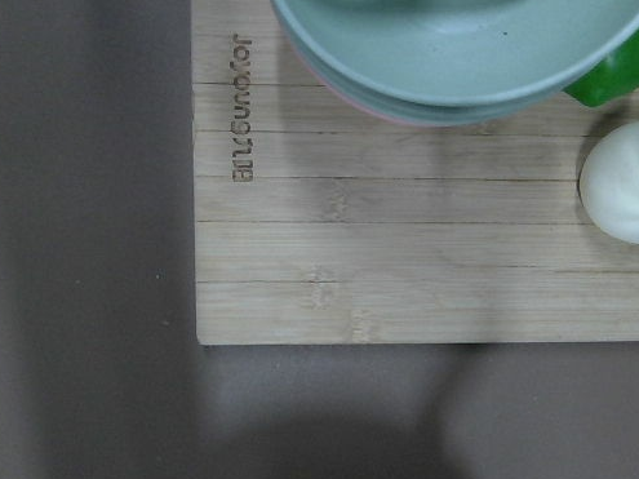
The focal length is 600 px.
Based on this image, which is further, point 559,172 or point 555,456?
point 555,456

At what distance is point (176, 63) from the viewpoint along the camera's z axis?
0.986ft

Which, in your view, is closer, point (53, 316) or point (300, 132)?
point (300, 132)

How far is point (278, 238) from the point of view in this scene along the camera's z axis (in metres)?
0.301

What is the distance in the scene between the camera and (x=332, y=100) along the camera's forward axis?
290mm

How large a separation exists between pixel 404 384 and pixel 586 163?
15.1 cm

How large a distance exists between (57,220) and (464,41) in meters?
0.219

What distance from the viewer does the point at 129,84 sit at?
30.1 cm

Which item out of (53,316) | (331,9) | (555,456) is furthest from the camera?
(555,456)

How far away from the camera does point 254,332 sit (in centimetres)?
30.9

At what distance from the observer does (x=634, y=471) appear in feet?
1.134

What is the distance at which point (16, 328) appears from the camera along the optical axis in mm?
320

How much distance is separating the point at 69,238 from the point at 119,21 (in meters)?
0.114

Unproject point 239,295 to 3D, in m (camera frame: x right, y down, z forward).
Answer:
(-0.040, 0.028, 0.305)

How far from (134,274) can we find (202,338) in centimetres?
5.0

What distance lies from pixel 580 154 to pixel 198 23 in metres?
0.200

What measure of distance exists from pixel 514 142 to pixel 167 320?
203 mm

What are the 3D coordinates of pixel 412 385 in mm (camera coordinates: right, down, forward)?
(51, 81, 332)

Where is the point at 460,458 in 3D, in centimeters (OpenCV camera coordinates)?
(7.9, 12.4, 34.1)

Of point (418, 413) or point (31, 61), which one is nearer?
point (31, 61)

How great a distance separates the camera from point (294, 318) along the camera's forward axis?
308 millimetres

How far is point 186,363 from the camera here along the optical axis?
12.84 inches

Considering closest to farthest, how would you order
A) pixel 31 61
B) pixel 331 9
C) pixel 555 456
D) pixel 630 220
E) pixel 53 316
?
pixel 331 9, pixel 630 220, pixel 31 61, pixel 53 316, pixel 555 456
